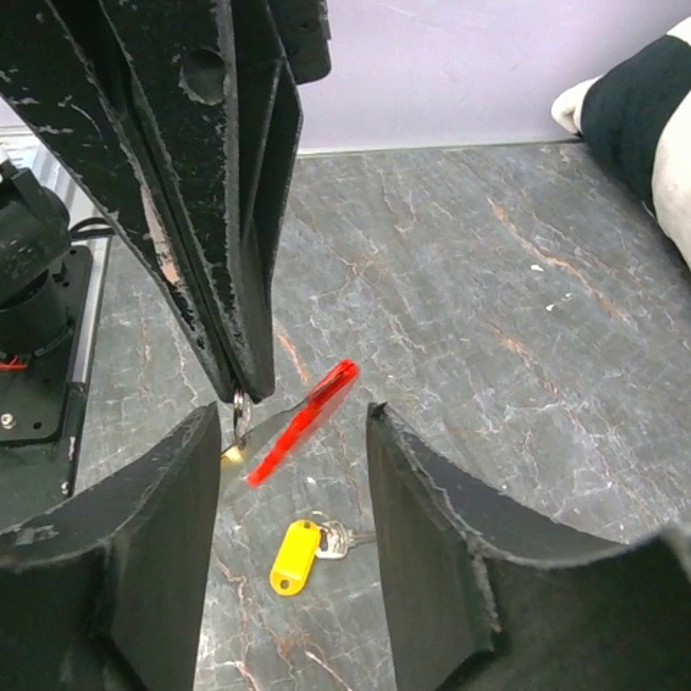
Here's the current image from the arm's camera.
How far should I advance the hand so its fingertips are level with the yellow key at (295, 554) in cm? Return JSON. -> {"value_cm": 6.3}
